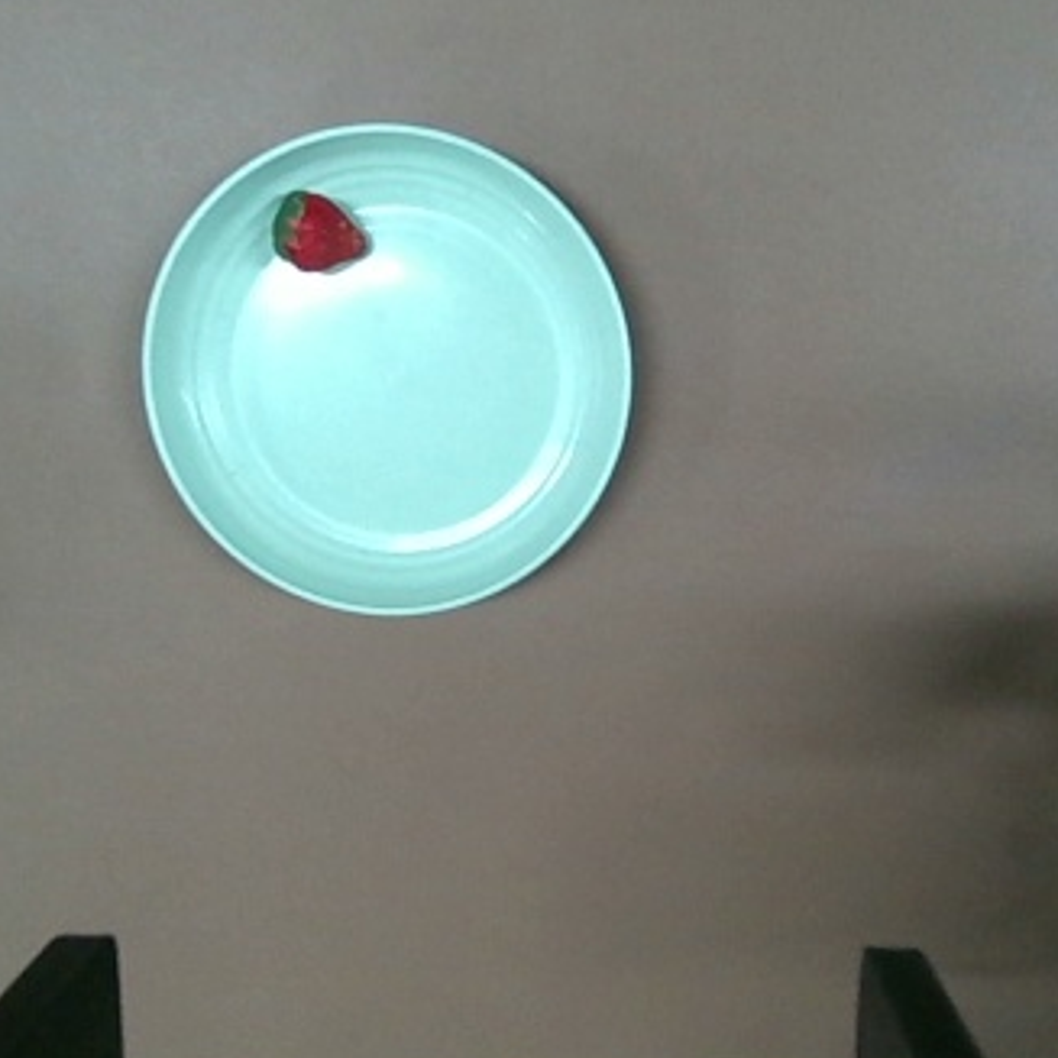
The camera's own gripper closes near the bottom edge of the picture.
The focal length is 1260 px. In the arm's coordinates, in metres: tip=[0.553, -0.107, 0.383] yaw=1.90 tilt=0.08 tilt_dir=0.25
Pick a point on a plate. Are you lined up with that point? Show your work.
Plate: at (389, 431)
Spot straight below the gripper: (550, 544)
Gap right in the image ≈ -0.068 m
Gap up in the image ≈ 0.046 m
Image right, in the arm's axes = (cos(yaw), sin(yaw)) = (cos(1.90), sin(1.90)) = (-0.323, 0.946)
Image up, in the arm's axes = (-sin(yaw), cos(yaw)) = (-0.946, -0.323)
Move = gap right × image right + gap up × image up = -0.068 × (-0.323, 0.946) + 0.046 × (-0.946, -0.323) = (-0.022, -0.079) m
Target = tip + move = (0.553, -0.107) + (-0.022, -0.079) = (0.531, -0.186) m
Distance to move = √((-0.022)² + (-0.079)²) = 0.082 m
Lined up (within 0.02 m)? 0.082 ≥ 0.02, so no
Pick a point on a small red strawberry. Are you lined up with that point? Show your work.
Small red strawberry: at (318, 237)
Spot straight below the gripper: (550, 544)
Gap right in the image ≈ -0.089 m
Gap up in the image ≈ 0.126 m
Image right, in the arm's axes = (cos(yaw), sin(yaw)) = (cos(1.90), sin(1.90)) = (-0.323, 0.946)
Image up, in the arm's axes = (-sin(yaw), cos(yaw)) = (-0.946, -0.323)
Move = gap right × image right + gap up × image up = -0.089 × (-0.323, 0.946) + 0.126 × (-0.946, -0.323) = (-0.090, -0.125) m
Target = tip + move = (0.553, -0.107) + (-0.090, -0.125) = (0.463, -0.232) m
Distance to move = √((-0.090)² + (-0.125)²) = 0.154 m
Lined up (within 0.02 m)? 0.154 ≥ 0.02, so no
